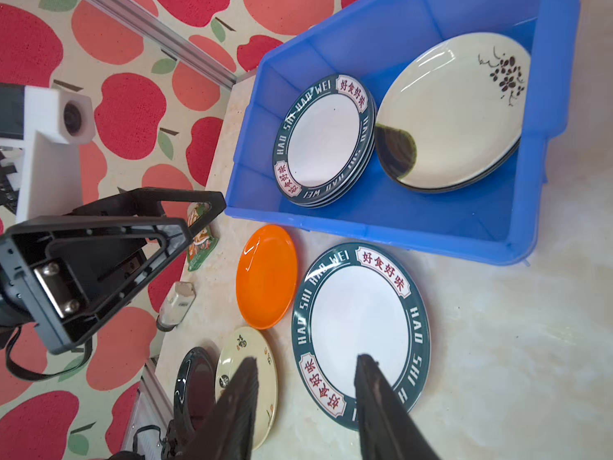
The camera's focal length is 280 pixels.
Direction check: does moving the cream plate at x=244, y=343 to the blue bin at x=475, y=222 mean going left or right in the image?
right
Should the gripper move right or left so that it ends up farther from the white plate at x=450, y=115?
left
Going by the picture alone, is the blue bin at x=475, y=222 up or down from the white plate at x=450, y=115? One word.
down
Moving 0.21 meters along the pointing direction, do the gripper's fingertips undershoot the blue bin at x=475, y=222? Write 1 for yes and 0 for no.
0
